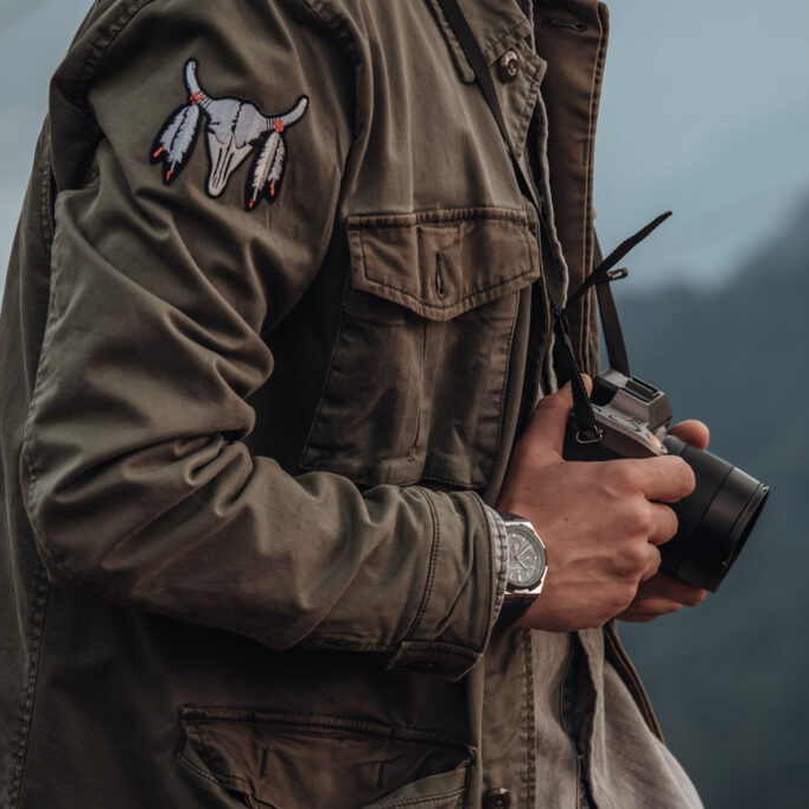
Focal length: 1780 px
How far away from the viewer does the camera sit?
about 1.08 m
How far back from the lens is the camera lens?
about 1.08 m
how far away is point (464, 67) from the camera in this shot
about 1.05 m
